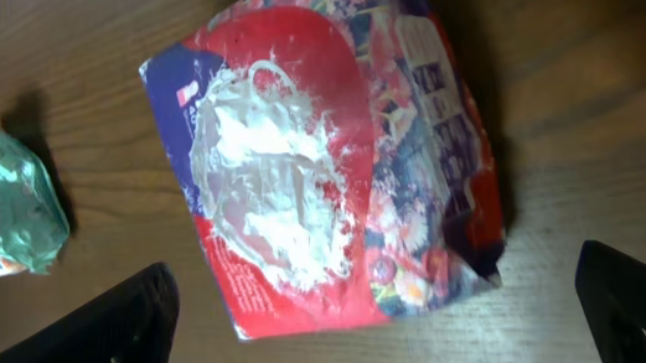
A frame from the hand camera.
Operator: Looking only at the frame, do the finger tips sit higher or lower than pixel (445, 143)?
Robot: The finger tips are lower in the frame.
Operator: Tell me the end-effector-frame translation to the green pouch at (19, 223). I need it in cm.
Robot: It's 25.1 centimeters to the left, 10.3 centimeters down and 16.3 centimeters forward in the gripper's frame.
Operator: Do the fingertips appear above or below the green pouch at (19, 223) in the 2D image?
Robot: The fingertips appear below the green pouch at (19, 223) in the 2D image.
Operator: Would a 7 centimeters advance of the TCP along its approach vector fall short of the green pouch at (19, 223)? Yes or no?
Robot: yes
